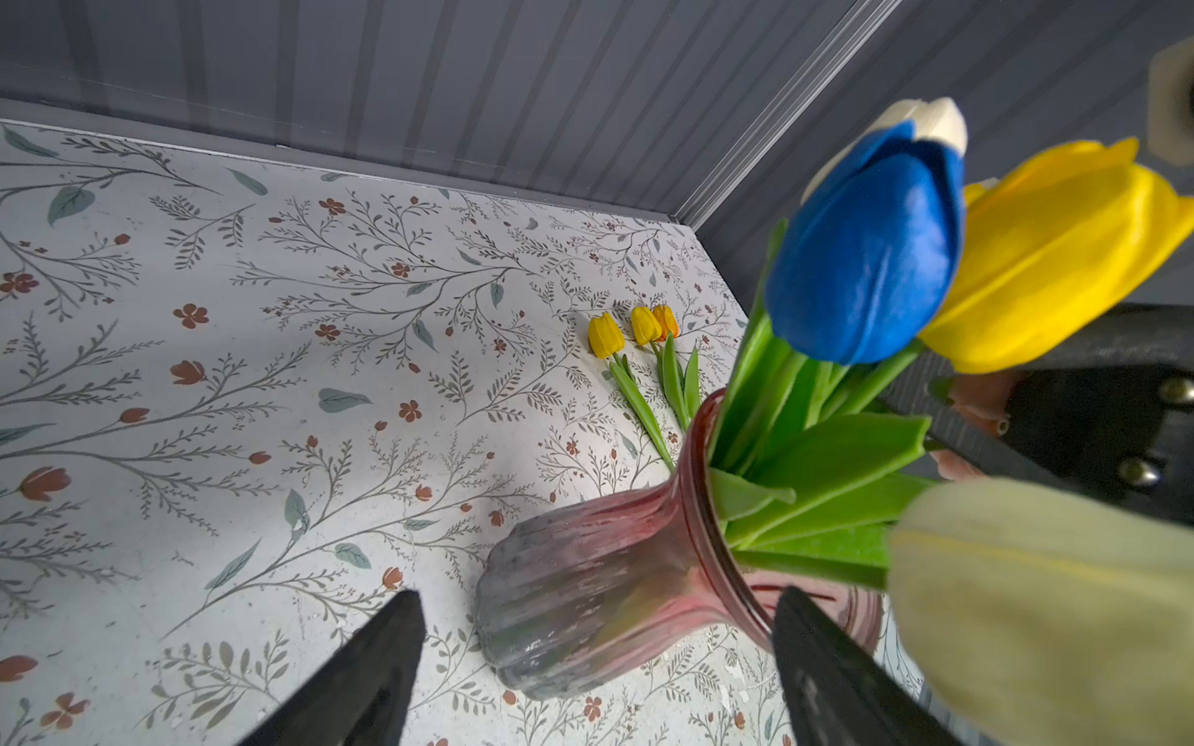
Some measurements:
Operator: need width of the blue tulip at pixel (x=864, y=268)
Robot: roughly 3.0 centimeters
